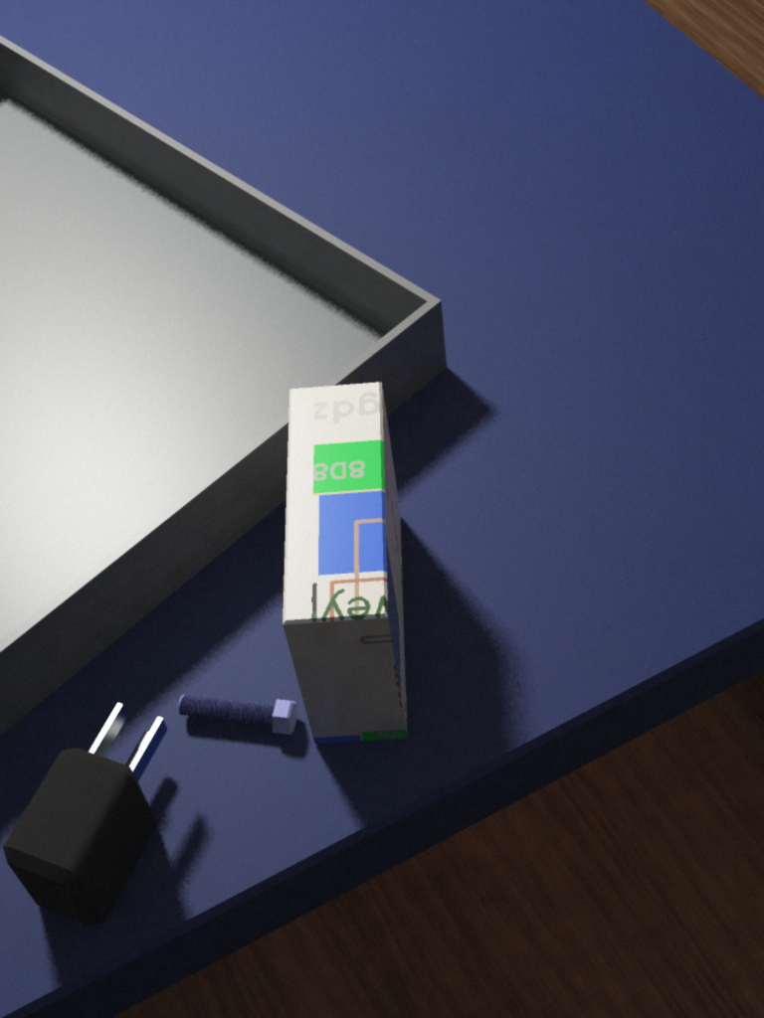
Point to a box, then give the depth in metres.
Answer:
(344, 565), 0.368 metres

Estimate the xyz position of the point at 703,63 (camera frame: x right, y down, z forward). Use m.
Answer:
(0.132, -0.183, 0.586)

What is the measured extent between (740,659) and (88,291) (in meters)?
0.27

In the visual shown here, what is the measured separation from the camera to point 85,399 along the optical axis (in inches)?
19.56

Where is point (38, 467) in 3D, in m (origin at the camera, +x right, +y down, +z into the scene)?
(-0.115, -0.014, 0.479)

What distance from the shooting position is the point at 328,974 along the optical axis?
1.04 meters

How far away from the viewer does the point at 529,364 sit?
49.1cm

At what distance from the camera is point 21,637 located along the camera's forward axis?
40.3cm

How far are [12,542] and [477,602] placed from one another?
0.15 m

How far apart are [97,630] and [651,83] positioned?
0.33m

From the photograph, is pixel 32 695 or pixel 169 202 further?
pixel 169 202

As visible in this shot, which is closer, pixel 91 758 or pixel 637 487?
pixel 91 758

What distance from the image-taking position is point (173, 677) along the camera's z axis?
0.43 meters

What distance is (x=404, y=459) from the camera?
1.543 feet

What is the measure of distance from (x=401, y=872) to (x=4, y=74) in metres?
0.69

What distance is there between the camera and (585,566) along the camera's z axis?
1.434 ft

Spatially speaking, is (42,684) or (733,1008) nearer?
(42,684)

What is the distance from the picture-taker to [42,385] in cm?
50.3

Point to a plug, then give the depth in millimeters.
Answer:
(86, 826), 362 millimeters
